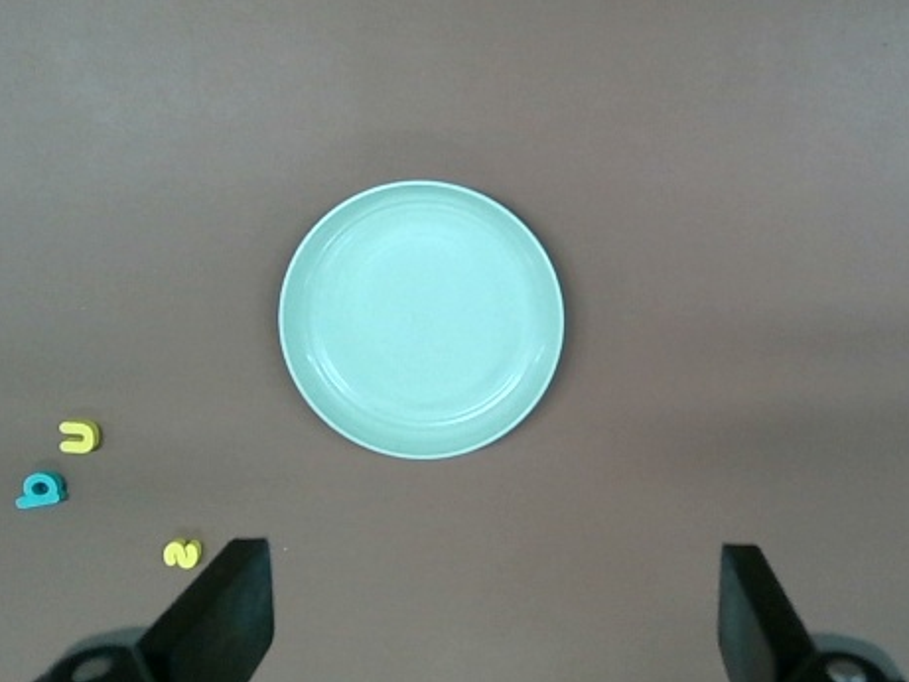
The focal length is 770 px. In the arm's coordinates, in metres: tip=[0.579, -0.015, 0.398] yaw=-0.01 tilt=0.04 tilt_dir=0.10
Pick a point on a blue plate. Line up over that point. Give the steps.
Blue plate: pixel (422, 314)
Where the gripper would land: (513, 305)
Error right in the image ≈ -0.065 m
Error up in the image ≈ -0.006 m
Image right, in the arm's axes = (cos(yaw), sin(yaw)) = (cos(-0.01), sin(-0.01)) = (1.000, -0.010)
Image up, in the arm's axes = (-sin(yaw), cos(yaw)) = (0.010, 1.000)
Move = error right · image right + error up · image up = -0.065 · (1.000, -0.010) + (-0.006) · (0.010, 1.000) = (-0.065, -0.005) m
Goal = tip + move = (0.579, -0.015) + (-0.065, -0.005) = (0.514, -0.020) m
Distance to move = √((-0.065)² + (-0.005)²) = 0.065 m
Lined up before moving (within 0.02 m)? 0.065 ≥ 0.02, so no
